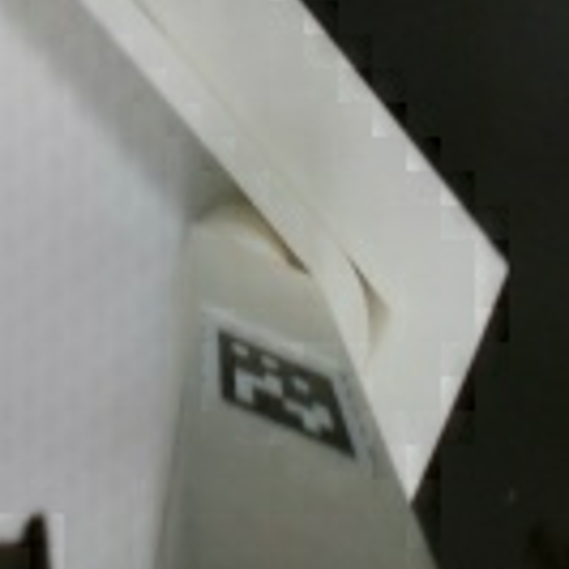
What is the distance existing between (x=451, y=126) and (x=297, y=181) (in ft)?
0.17

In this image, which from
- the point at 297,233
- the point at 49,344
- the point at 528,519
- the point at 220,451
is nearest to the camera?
the point at 220,451

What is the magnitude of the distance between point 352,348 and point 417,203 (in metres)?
0.03

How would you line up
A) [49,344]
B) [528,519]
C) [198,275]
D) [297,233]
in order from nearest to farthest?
1. [198,275]
2. [297,233]
3. [49,344]
4. [528,519]

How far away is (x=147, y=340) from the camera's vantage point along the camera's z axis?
0.597 feet

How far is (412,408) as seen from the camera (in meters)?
0.17

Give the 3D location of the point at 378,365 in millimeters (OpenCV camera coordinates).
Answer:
(23, 11, 167)

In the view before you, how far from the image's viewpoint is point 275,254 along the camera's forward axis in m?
0.16

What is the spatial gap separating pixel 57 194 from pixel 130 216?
1.9cm

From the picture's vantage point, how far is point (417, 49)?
0.18 metres

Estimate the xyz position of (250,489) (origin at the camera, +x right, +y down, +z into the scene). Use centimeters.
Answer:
(-0.4, 1.3, 7.4)

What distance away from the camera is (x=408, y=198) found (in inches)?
6.40

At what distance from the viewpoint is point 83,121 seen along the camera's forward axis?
0.17 meters

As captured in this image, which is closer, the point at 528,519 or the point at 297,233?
the point at 297,233

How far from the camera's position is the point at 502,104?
187 millimetres

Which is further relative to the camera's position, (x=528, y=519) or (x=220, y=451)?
(x=528, y=519)

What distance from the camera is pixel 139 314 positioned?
0.18 metres

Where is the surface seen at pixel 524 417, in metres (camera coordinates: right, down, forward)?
(0.069, 0.021, 0.200)

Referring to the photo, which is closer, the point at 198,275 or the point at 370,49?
the point at 198,275

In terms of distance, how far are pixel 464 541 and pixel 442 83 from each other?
0.248 feet

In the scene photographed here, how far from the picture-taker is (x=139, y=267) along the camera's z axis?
179 mm

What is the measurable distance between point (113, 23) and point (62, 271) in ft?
0.16
